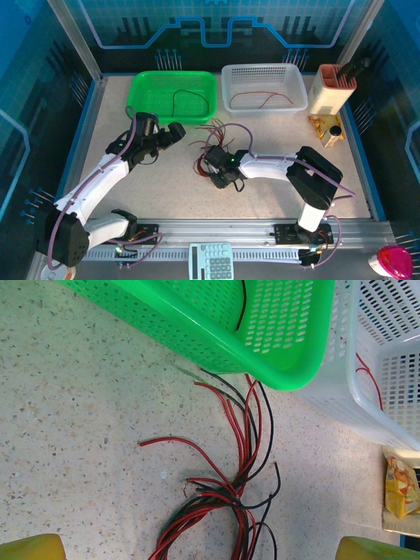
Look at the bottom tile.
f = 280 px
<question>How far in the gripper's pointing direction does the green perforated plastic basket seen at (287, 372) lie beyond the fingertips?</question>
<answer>about 6.8 inches</answer>
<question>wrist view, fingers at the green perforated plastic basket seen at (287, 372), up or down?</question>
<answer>up</answer>
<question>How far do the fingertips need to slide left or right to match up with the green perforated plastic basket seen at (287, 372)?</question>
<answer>right by 2.9 inches</answer>
